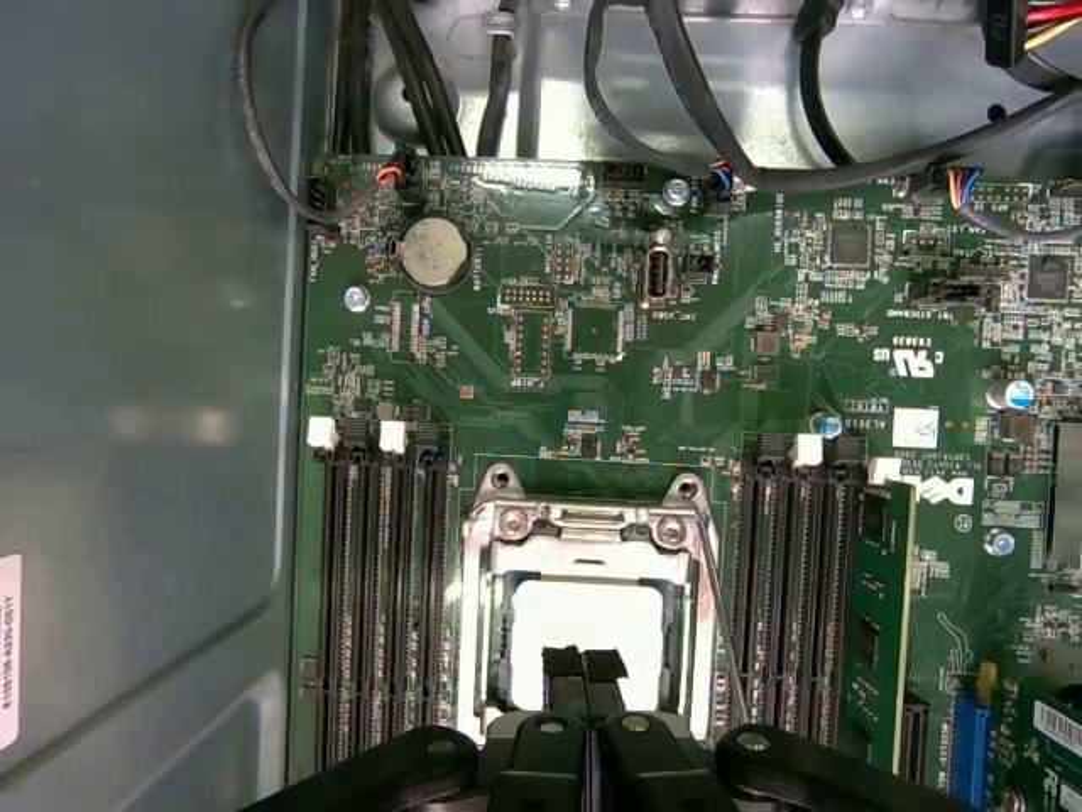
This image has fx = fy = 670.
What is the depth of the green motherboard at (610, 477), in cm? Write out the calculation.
Actual size ≈ 22.5 cm
Endpoints: (301, 465), (1068, 495)
Size in pixels = √((1068 - 301)² + (495 - 465)²) = 768 px
Depth = focal length × actual size / size in pixels = 670 × 22.5 / 768 = 19.6 cm
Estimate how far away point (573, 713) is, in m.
0.123
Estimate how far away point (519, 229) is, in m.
0.200
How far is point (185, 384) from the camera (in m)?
0.148
